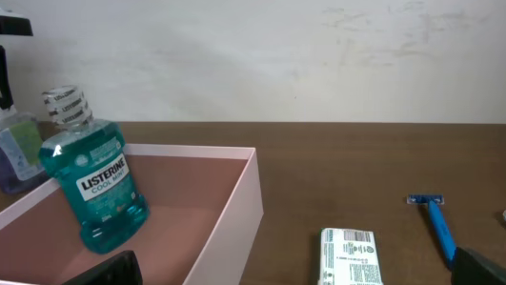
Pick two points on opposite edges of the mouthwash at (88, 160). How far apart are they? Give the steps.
Physical size ≈ 17.2 cm
Edge pixels: (51, 90), (129, 237)
Size in pixels = sqrt((129 - 51)^2 + (237 - 90)^2) = 166 px
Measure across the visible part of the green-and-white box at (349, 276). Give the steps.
Physical size ≈ 5.1 cm
Edge pixels: (319, 274), (380, 278)
Size in pixels = sqrt((380 - 319)^2 + (278 - 274)^2) = 61 px
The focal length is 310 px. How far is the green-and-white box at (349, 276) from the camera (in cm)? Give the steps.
Distance = focal length * physical size / size in pixels = 310 * 5.1 / 61 = 25.9 cm
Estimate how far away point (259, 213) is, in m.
0.368
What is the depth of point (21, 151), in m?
0.444
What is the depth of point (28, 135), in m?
0.449
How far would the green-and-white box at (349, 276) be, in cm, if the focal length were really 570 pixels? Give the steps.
Distance = focal length * physical size / size in pixels = 570 * 5.1 / 61 = 47.7 cm
